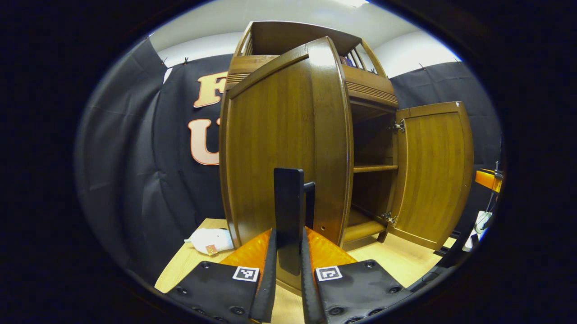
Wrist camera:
How much distance separates the camera from the spot at pixel (256, 269), in mm? -> I'd estimate 62 millimeters.
Between the spot at pixel (321, 159) and the dark handle at (289, 211), which is at greater depth? -> The spot at pixel (321, 159) is the farther one.
The spot at pixel (193, 71) and the spot at pixel (357, 110): which one is nearer to the camera? -> That's the spot at pixel (357, 110).
How far away does the spot at pixel (172, 163) sit from the point where this was shot, in mm? -> The camera is 719 millimeters from the spot at pixel (172, 163).
Estimate the camera's range to the spot at pixel (301, 80). Use mm. -> Maybe 154 millimeters.
What depth would a depth sensor at the camera report for the spot at pixel (341, 192), in mm? -> Somewhere near 123 millimeters.
Taking depth into account, what's the distance between the spot at pixel (256, 269) and the dark handle at (289, 211), in mm? -> Looks like 62 millimeters.
